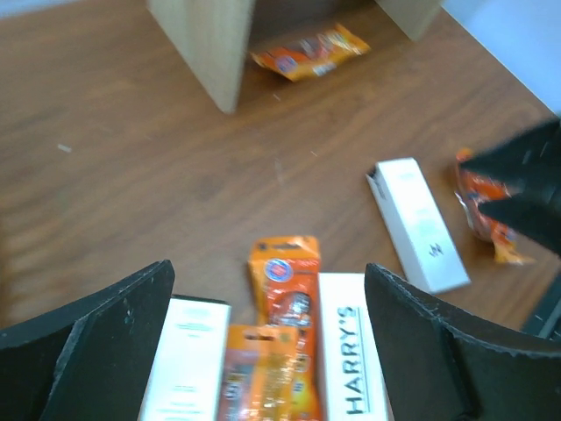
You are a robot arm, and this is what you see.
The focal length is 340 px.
the orange BIC packet seen at <308, 57> left/right of gripper	right
tool tip to the orange snack packet seen at <476, 189> along axis (millimeters)	254
left/right shift for the orange snack packet seen at <476, 189> (millimeters; count left as positive)	-272
